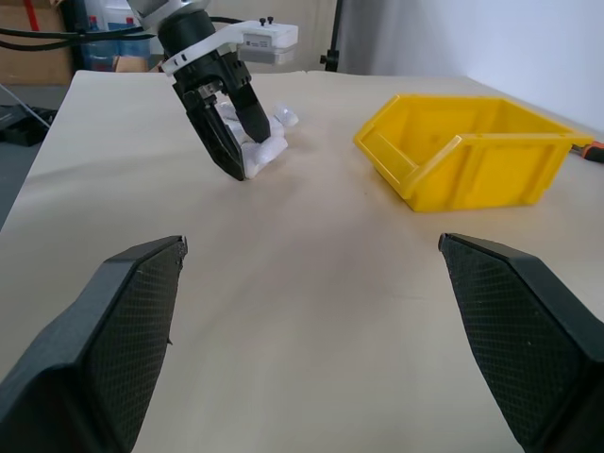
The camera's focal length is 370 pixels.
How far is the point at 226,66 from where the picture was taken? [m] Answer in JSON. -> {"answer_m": 0.31}
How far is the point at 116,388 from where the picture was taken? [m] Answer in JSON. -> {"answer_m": 0.06}
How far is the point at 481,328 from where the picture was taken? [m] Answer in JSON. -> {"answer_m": 0.08}
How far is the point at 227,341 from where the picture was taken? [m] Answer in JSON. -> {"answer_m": 0.21}
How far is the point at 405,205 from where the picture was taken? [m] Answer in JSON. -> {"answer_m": 0.35}
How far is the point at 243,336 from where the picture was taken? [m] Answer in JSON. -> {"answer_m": 0.21}
